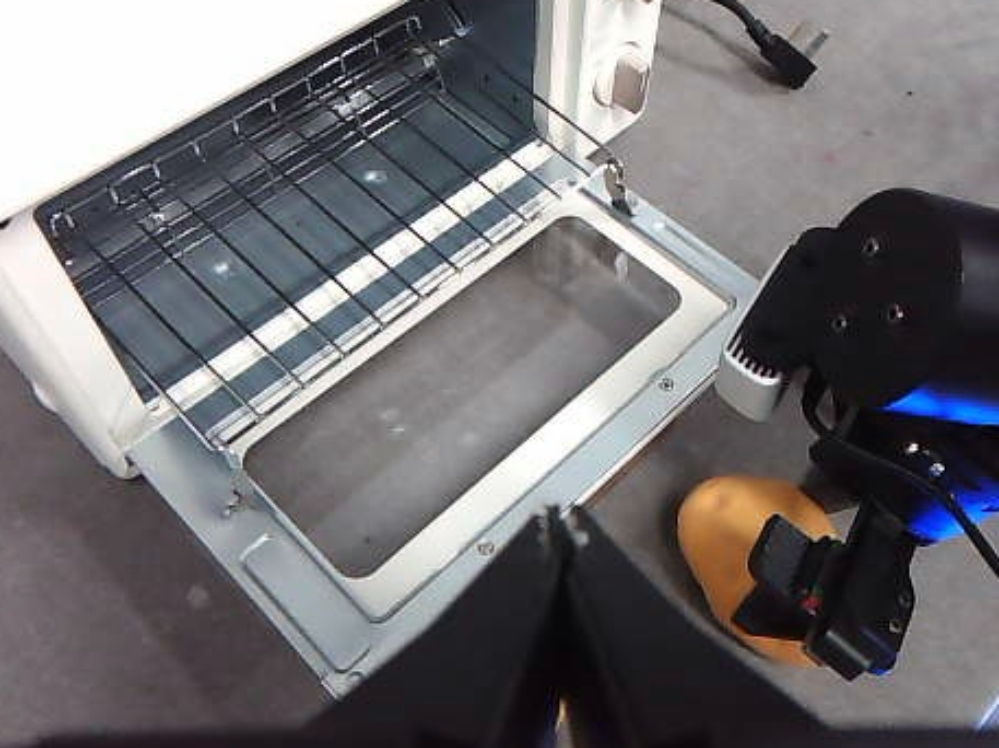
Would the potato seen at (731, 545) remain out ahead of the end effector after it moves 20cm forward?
Yes.
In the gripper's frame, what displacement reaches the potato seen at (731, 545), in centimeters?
7.4cm right / 16.6cm down / 27.0cm forward.
